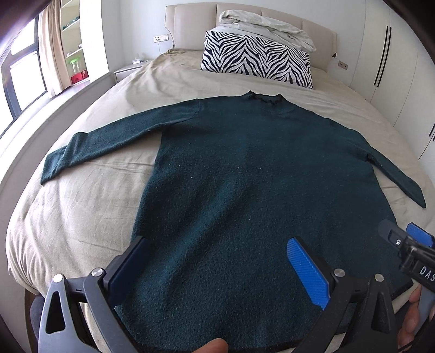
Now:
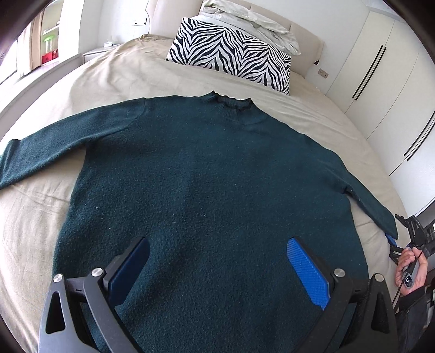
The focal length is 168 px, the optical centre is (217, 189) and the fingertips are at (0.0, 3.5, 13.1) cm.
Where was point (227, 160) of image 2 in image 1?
[270, 137]
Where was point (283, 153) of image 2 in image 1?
[312, 131]
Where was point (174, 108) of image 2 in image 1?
[223, 104]
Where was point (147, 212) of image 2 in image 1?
[219, 166]
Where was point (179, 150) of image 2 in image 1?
[234, 131]
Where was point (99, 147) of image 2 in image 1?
[173, 130]
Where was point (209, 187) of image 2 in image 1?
[260, 152]
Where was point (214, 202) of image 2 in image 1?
[266, 161]
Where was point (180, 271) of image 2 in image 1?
[247, 202]
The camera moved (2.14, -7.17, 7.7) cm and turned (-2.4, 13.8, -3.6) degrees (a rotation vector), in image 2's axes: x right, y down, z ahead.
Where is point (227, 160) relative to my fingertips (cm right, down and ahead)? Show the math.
Match in image 1: (270, 137)
Lens distortion: too large to triangulate
Depth by eye ≈ 24.7 cm
Right of the camera = (x - centre x) * depth / focal length = (227 - 217) * 24.7 / 168 = 1.5 cm
Down from the camera = (y - centre y) * depth / focal length = (160 - 189) * 24.7 / 168 = -4.3 cm
From the fingertips = (right, down, depth) - fingertips = (1.5, -4.3, 24.7) - (0.0, 3.5, 13.1) = (1.5, -7.8, 11.6) cm
Would closing now pinch that exact spot? no
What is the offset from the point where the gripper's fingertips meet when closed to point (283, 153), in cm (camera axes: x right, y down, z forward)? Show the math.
Match in image 1: (312, 131)
Lens distortion: too large to triangulate
Depth by eye ≈ 30.7 cm
Right of the camera ≈ 12.9 cm
Down from the camera ≈ -7.1 cm
From the fingertips = (right, down, depth) - fingertips = (12.9, -7.1, 30.7) - (0.0, 3.5, 13.1) = (12.9, -10.6, 17.6) cm
Would closing now pinch that exact spot? no
